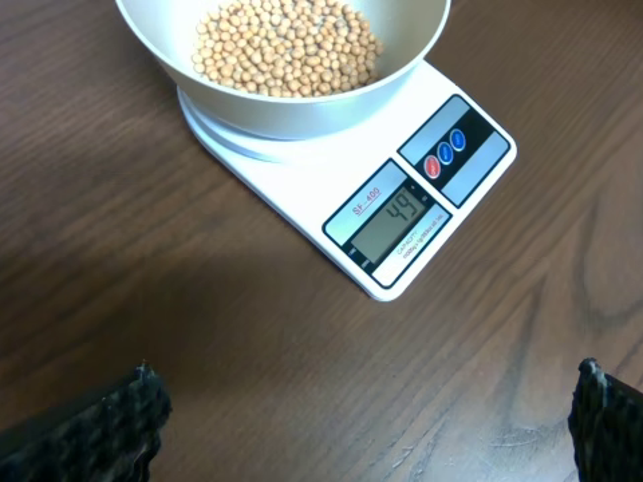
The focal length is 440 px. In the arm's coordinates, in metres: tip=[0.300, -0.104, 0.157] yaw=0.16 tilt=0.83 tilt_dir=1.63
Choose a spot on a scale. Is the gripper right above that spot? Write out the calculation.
Scale: pixel (377, 186)
Spot straight below the gripper: (336, 404)
Error right in the picture ≈ 0.019 m
Error up in the picture ≈ 0.128 m
Picture right, in the arm's axes = (cos(yaw), sin(yaw)) = (cos(0.16), sin(0.16)) = (0.987, 0.159)
Picture up, in the arm's axes = (-sin(yaw), cos(yaw)) = (-0.159, 0.987)
Move = error right * picture right + error up * picture up = 0.019 * (0.987, 0.159) + 0.128 * (-0.159, 0.987) = (-0.002, 0.129) m
New position = tip + move = (0.300, -0.104) + (-0.002, 0.129) = (0.298, 0.025) m
Distance to move = sqrt((-0.002)^2 + 0.129^2) = 0.129 m
Lined up (within 0.02 m)? 0.129 >= 0.02, so no
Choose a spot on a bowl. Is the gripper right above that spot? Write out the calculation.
Bowl: pixel (406, 20)
Spot straight below the gripper: (336, 404)
Error right in the picture ≈ 0.028 m
Error up in the picture ≈ 0.212 m
Picture right, in the arm's axes = (cos(yaw), sin(yaw)) = (cos(0.16), sin(0.16)) = (0.987, 0.159)
Picture up, in the arm's axes = (-sin(yaw), cos(yaw)) = (-0.159, 0.987)
Move = error right * picture right + error up * picture up = 0.028 * (0.987, 0.159) + 0.212 * (-0.159, 0.987) = (-0.006, 0.214) m
New position = tip + move = (0.300, -0.104) + (-0.006, 0.214) = (0.294, 0.110) m
Distance to move = sqrt((-0.006)^2 + 0.214^2) = 0.214 m
Lined up (within 0.02 m)? 0.214 >= 0.02, so no
